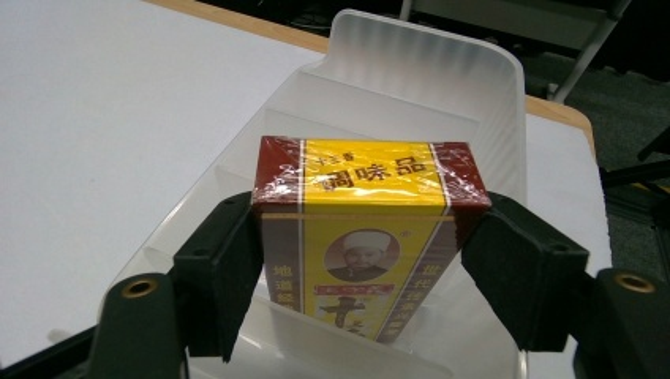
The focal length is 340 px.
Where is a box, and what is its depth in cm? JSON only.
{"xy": [370, 207], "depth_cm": 7.4}
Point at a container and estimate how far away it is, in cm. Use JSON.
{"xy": [410, 82], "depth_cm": 25.1}
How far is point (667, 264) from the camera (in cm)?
103.9
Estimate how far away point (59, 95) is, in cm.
29.0
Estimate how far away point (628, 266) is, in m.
1.032
